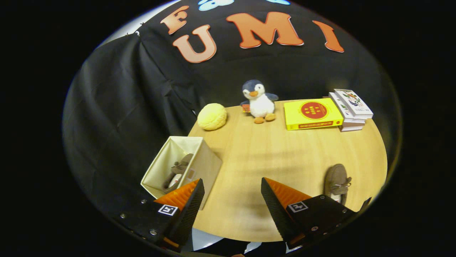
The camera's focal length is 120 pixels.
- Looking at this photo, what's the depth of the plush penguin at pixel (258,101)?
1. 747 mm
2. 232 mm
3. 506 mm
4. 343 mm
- 3
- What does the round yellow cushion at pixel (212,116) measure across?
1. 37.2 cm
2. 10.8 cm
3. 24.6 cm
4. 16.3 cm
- 4
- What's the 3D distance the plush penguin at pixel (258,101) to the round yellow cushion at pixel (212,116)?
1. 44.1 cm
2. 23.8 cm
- 2
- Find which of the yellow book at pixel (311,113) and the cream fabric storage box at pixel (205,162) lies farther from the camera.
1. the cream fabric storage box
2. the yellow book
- 2
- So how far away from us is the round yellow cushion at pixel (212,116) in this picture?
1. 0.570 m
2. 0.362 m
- 1
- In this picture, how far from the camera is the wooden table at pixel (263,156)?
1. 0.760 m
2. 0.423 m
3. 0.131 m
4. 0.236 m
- 2
